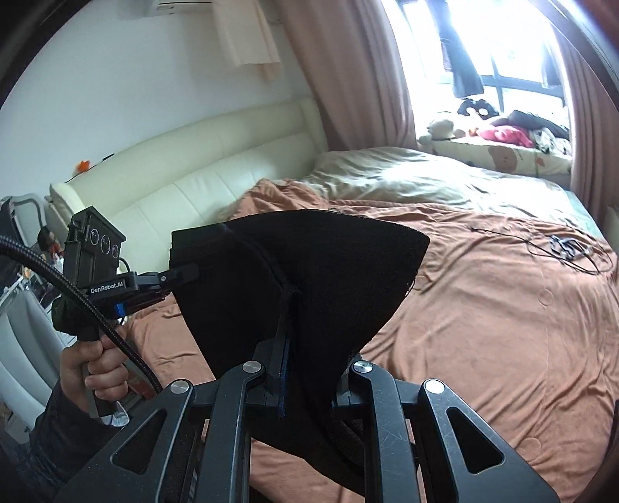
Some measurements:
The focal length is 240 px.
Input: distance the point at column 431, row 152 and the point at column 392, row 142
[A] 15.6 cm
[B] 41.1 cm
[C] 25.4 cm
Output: [C]
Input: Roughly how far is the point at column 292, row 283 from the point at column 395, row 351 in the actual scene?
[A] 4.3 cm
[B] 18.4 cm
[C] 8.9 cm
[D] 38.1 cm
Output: [D]
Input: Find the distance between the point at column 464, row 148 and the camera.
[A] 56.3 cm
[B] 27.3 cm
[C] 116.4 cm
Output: [C]
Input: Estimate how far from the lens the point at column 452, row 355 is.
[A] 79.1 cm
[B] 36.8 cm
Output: [B]
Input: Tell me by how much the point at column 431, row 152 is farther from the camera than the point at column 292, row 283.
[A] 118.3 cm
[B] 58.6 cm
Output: [A]
